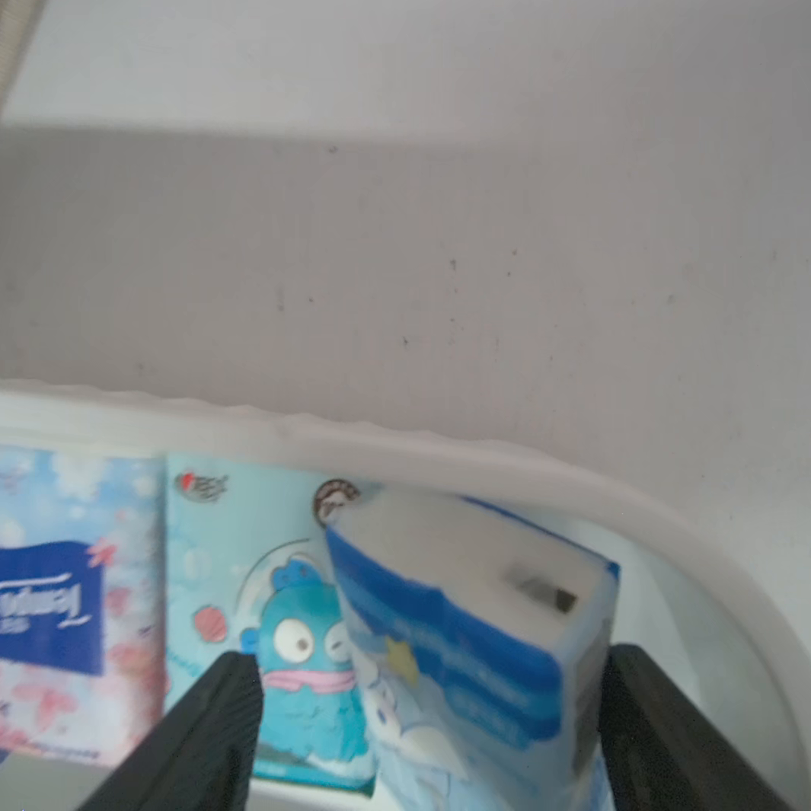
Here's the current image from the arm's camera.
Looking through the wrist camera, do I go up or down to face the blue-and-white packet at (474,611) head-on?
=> Up.
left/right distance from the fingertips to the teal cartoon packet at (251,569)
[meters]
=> 0.032 m to the left.
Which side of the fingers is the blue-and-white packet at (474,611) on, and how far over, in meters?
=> 0.008 m to the right.
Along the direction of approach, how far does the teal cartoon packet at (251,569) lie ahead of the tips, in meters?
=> Roughly 0.015 m.
